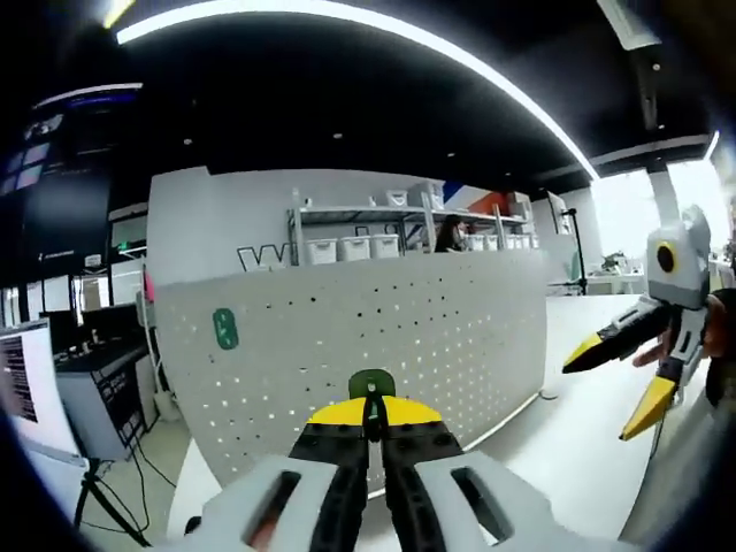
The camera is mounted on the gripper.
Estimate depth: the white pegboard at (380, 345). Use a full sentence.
From where the picture was taken, the white pegboard at (380, 345) is about 0.29 m away.
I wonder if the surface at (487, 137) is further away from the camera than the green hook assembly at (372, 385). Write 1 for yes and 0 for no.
1
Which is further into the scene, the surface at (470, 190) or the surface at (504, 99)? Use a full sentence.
Measured from the camera, the farther of the surface at (470, 190) and the surface at (504, 99) is the surface at (470, 190).
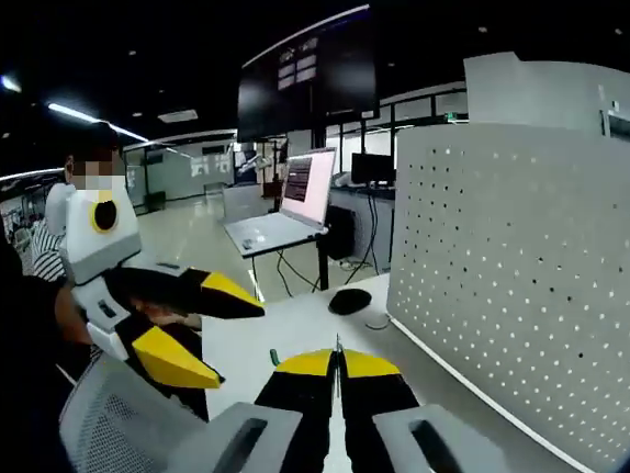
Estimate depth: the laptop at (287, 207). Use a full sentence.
From where the picture was taken, the laptop at (287, 207) is about 0.89 m away.
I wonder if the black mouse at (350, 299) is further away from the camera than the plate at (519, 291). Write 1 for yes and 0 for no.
1
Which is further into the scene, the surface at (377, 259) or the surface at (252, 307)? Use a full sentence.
Measured from the camera, the farther of the surface at (377, 259) and the surface at (252, 307) is the surface at (377, 259).
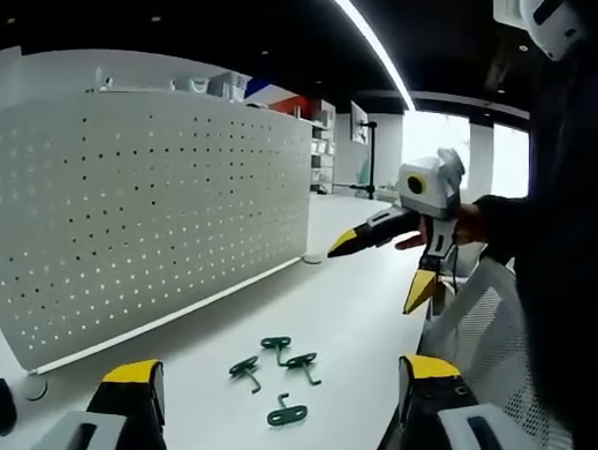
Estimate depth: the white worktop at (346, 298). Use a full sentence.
From where the picture was taken, the white worktop at (346, 298) is about 0.47 m away.
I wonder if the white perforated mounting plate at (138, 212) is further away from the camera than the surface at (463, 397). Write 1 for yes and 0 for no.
1
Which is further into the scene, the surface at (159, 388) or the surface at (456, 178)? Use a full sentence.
Measured from the camera, the farther of the surface at (159, 388) and the surface at (456, 178) is the surface at (456, 178).
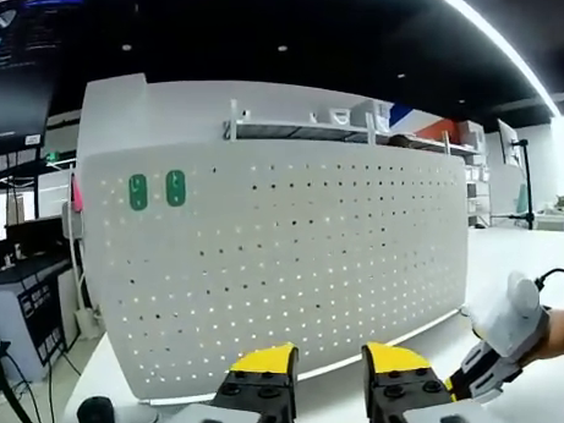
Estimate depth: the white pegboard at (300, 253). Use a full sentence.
From where the picture was taken, the white pegboard at (300, 253) is about 0.36 m away.
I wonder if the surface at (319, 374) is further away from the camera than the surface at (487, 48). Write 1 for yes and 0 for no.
0
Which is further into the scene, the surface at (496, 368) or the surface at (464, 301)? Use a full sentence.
Measured from the camera, the farther of the surface at (496, 368) and the surface at (464, 301) is the surface at (464, 301).
